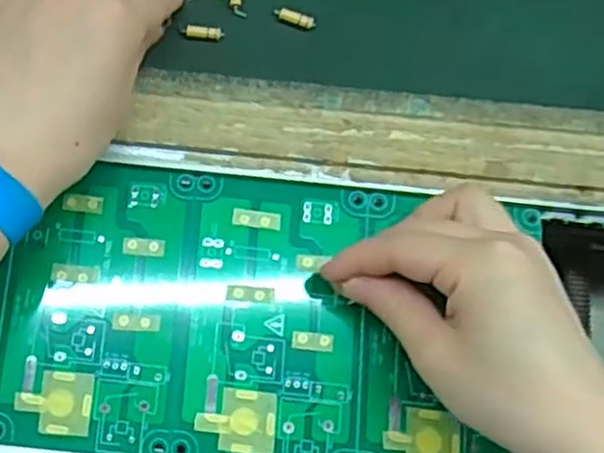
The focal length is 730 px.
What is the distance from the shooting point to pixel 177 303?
34.1cm

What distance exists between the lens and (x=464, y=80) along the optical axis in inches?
15.16

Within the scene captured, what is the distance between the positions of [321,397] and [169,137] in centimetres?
14.2

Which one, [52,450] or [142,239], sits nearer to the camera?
[52,450]

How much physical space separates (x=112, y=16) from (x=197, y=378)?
16.4cm

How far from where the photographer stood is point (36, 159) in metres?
0.280

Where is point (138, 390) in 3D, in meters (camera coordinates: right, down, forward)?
(-0.076, 0.076, 0.327)

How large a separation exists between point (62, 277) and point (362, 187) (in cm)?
15.2

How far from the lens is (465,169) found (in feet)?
1.235

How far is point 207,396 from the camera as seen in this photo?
333mm

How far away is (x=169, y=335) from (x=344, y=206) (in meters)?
0.107

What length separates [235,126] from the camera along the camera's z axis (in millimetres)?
357

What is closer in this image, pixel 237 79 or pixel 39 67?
pixel 39 67

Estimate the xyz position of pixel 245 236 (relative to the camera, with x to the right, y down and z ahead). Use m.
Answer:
(-0.029, 0.005, 0.357)

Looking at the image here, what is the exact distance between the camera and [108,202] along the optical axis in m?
0.345

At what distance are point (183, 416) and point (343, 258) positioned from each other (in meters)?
0.102

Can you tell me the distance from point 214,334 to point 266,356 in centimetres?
2.6

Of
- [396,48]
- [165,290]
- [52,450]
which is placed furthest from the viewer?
[396,48]

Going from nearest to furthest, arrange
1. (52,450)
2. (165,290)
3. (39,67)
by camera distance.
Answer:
(39,67) → (52,450) → (165,290)

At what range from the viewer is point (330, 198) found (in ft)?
1.217

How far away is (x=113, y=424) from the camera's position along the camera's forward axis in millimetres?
321

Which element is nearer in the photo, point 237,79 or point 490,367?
point 490,367

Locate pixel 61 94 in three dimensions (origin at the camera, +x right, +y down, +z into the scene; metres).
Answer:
(-0.097, -0.053, 0.281)
